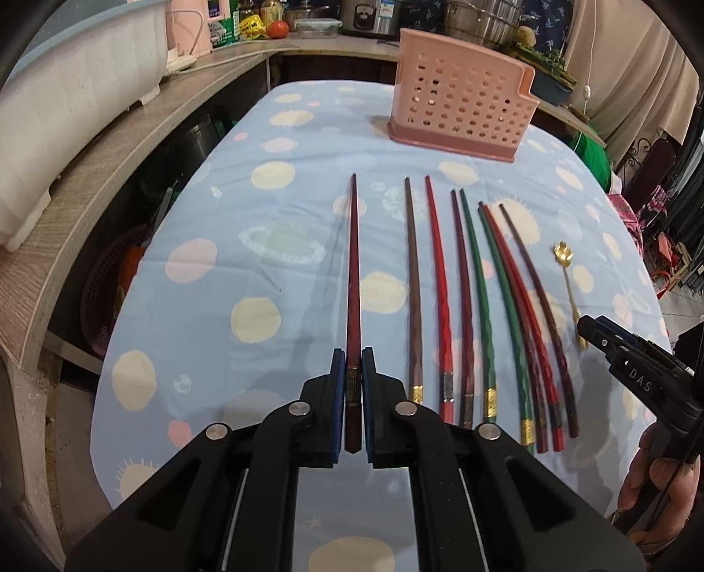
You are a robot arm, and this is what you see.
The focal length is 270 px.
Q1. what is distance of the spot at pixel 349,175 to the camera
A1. Around 25.6 cm.

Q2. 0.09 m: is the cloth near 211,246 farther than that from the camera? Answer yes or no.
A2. Yes.

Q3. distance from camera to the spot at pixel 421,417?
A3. Around 6.7 cm.

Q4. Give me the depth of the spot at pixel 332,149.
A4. Around 28.0 cm.

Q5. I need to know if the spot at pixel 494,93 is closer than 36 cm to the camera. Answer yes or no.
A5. Yes.

